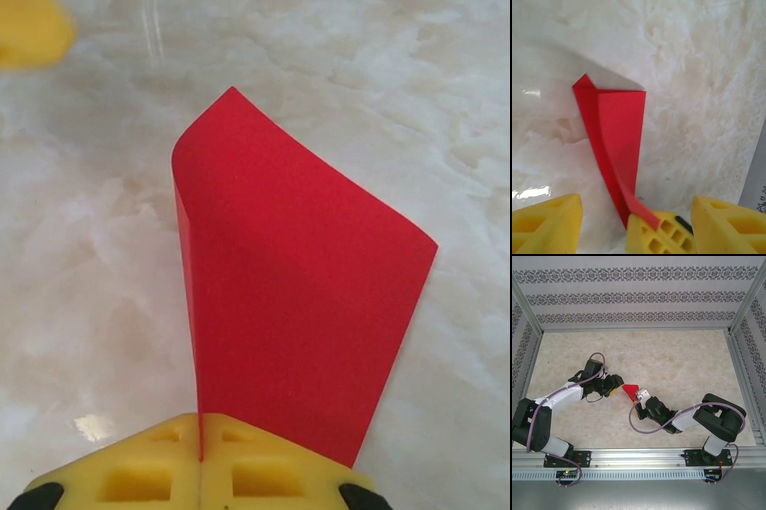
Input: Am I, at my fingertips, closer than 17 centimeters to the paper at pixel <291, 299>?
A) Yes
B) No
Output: A)
